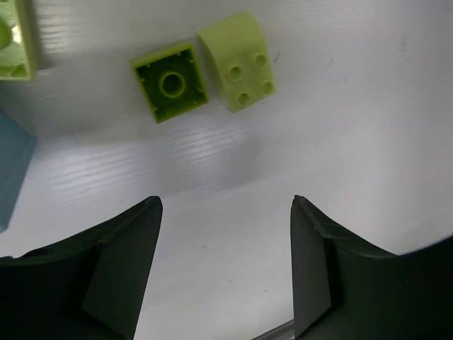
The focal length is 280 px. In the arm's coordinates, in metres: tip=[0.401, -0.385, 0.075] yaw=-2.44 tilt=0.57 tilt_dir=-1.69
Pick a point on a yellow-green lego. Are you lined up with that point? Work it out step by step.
Yellow-green lego: at (233, 44)
Going straight down, the gripper lands at: (184, 161)
Offset right in the picture ≈ 0.026 m
Offset up in the picture ≈ 0.075 m
Picture right, in the arm's axes = (cos(yaw), sin(yaw)) = (cos(-2.44), sin(-2.44)) = (-0.764, -0.645)
Picture up, in the arm's axes = (-sin(yaw), cos(yaw)) = (0.645, -0.764)
Move = offset right * picture right + offset up * picture up = 0.026 * (-0.764, -0.645) + 0.075 * (0.645, -0.764) = (0.029, -0.074) m
New position = tip + move = (0.401, -0.385) + (0.029, -0.074) = (0.430, -0.459) m
Length of the move = sqrt(0.029^2 + (-0.074)^2) = 0.079 m
Lined up (within 0.02 m)? 0.079 >= 0.02, so no
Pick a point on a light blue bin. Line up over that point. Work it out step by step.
Light blue bin: at (18, 144)
Going straight down, the gripper lands at: (184, 161)
Offset right in the picture ≈ -0.086 m
Offset up in the picture ≈ 0.035 m
Picture right, in the arm's axes = (cos(yaw), sin(yaw)) = (cos(-2.44), sin(-2.44)) = (-0.764, -0.645)
Picture up, in the arm's axes = (-sin(yaw), cos(yaw)) = (0.645, -0.764)
Move = offset right * picture right + offset up * picture up = -0.086 * (-0.764, -0.645) + 0.035 * (0.645, -0.764) = (0.088, 0.029) m
New position = tip + move = (0.401, -0.385) + (0.088, 0.029) = (0.489, -0.356) m
Length of the move = sqrt(0.088^2 + 0.029^2) = 0.093 m
Already lined up (within 0.02 m)? 0.093 >= 0.02, so no
